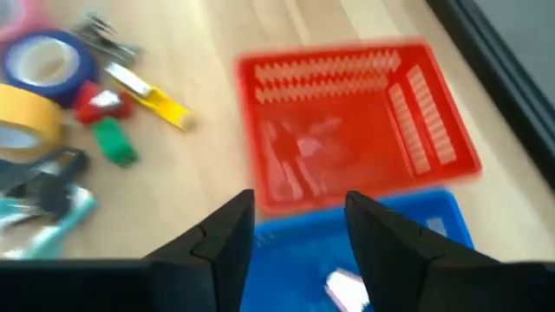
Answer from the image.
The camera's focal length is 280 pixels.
How far ahead along the tool axis is the blue basket at (x=301, y=248) from the TCP?
a: 0.048 metres b: 0.078 metres
=> b
In the direction the gripper is pointing, how far off is the red basket at (x=355, y=128)?
a: 0.434 metres b: 0.253 metres c: 0.147 metres
=> c
does the gripper's pointing line pass within 0.035 metres of the blue basket at (x=301, y=248)
a: No b: Yes
=> a
need to line the fingers up with the red basket at (x=355, y=128), which way, left or right?
a: left b: right
=> b
